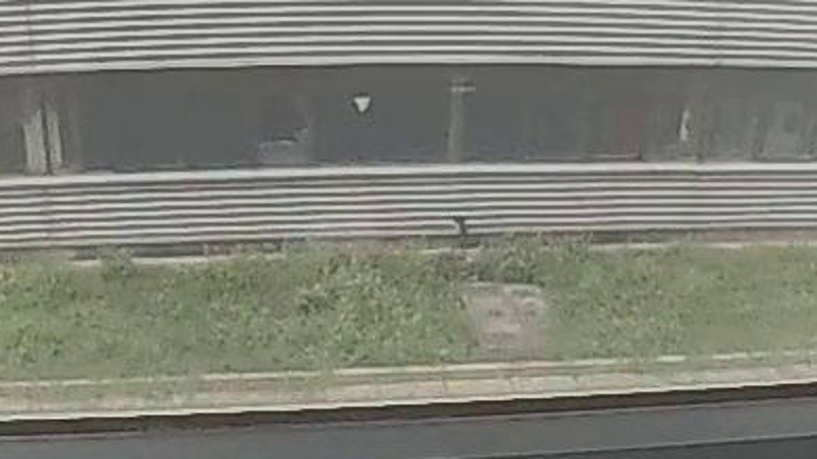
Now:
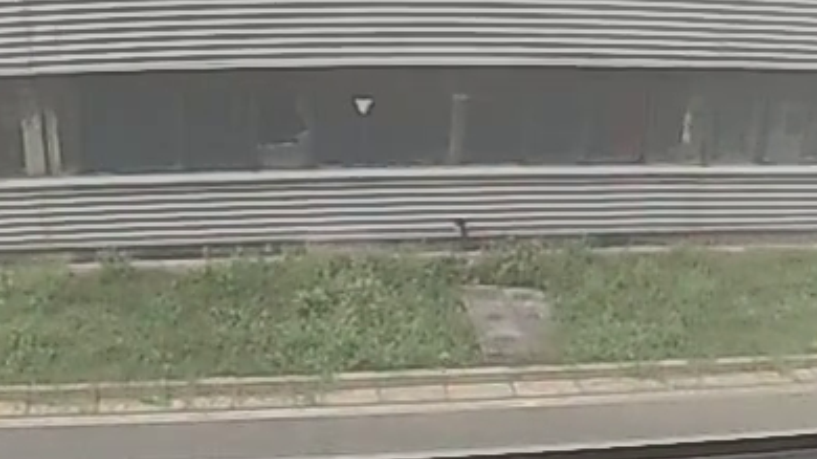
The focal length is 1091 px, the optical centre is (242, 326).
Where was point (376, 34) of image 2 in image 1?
[364, 9]
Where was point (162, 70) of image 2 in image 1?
[170, 41]
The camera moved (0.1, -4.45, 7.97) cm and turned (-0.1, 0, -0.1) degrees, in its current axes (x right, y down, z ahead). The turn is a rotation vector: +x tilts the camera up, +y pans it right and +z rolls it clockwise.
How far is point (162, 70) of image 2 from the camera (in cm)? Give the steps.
Same point in image 1: (170, 41)
Lens distortion: small
Without the rotation = (170, 41) rotated by (0.1, 0, 0.1) degrees = (170, 39)
Shift in y = 39 − 70 = -31 px
Pixels from centre = 39 − 326 = -287 px
Depth = (focal length × move down − pixels from centre × move ahead) ÷ shift = (1091 × (-4.45) − (-287) × 7.97) ÷ (-31) = (-4854.95 − (-2287.39)) ÷ (-31) = -2567.56 ÷ (-31) = 82.8 cm
